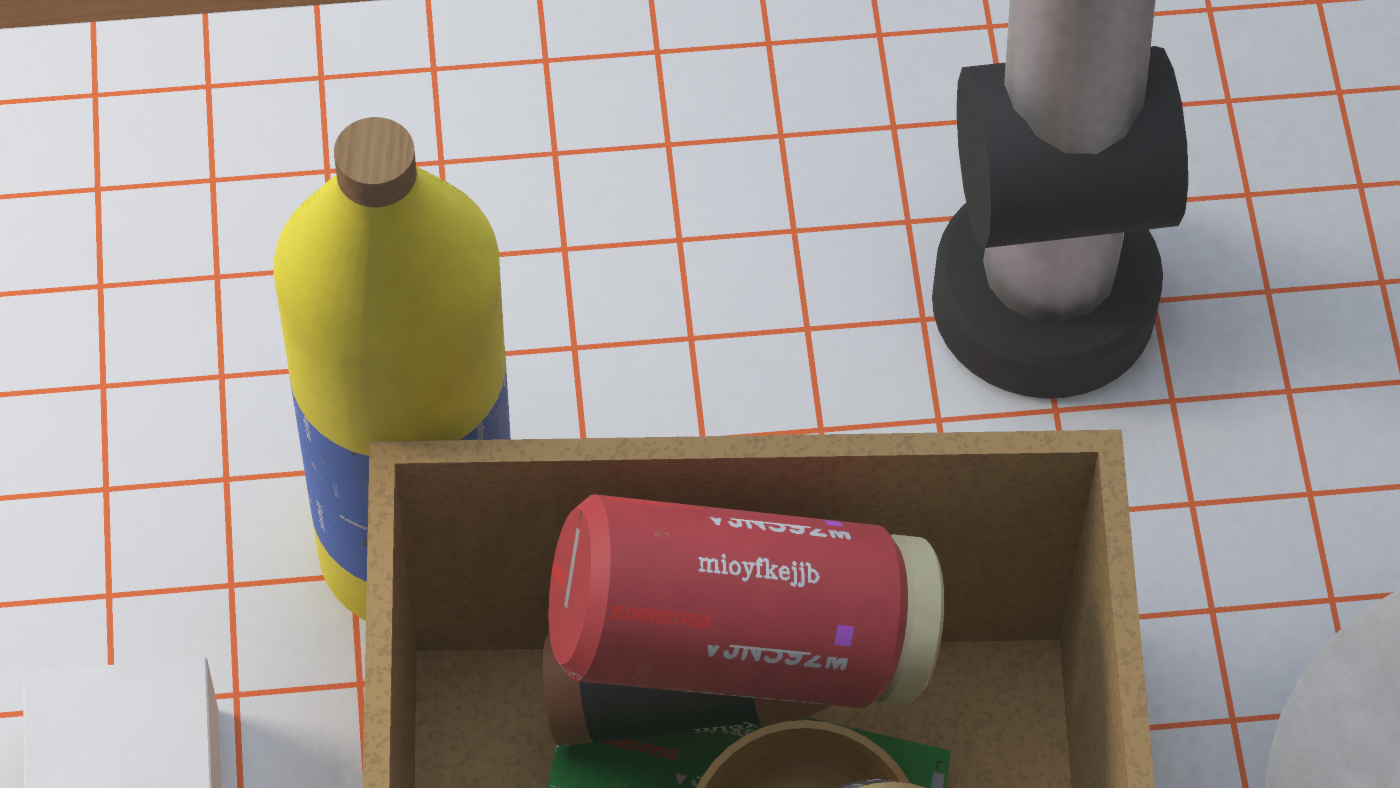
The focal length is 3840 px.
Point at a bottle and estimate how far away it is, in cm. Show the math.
Position in the image: (385, 329)
Endpoints: (290, 381), (504, 347)
Span in the image = sqrt((504 - 290)^2 + (381 - 347)^2) = 217 px
Actual span: about 8.6 cm
Depth = focal length * actual span / span in the image = 3840 * 8.6 / 217 = 152.2 cm
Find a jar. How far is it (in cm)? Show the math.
Position in the image: (744, 604)
Endpoints: (550, 584), (942, 621)
Span in the image = sqrt((942 - 550)^2 + (621 - 584)^2) = 394 px
Actual span: about 15.4 cm
Depth = focal length * actual span / span in the image = 3840 * 15.4 / 394 = 150.1 cm
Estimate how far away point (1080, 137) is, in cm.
160.3
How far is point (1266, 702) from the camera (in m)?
1.662
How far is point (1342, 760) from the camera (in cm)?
163.6
